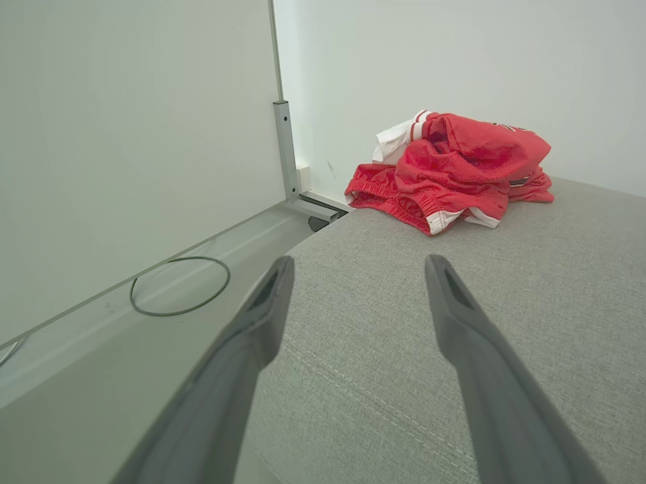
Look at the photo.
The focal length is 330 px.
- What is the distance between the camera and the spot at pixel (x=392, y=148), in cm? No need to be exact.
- Approximately 40 cm.
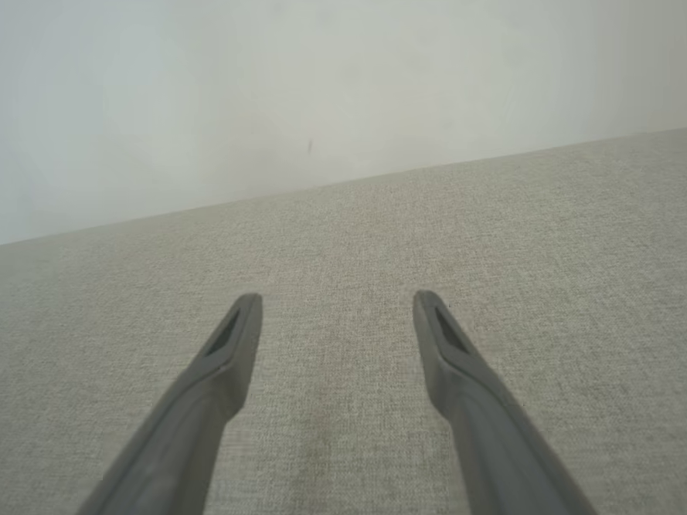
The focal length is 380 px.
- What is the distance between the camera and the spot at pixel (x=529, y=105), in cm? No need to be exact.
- Approximately 47 cm.
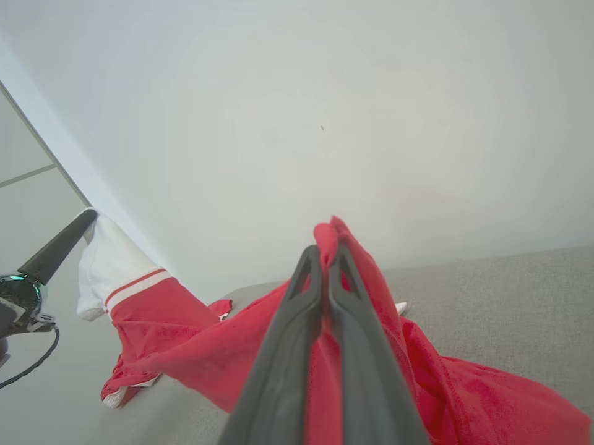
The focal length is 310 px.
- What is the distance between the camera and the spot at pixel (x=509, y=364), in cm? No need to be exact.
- Approximately 23 cm.
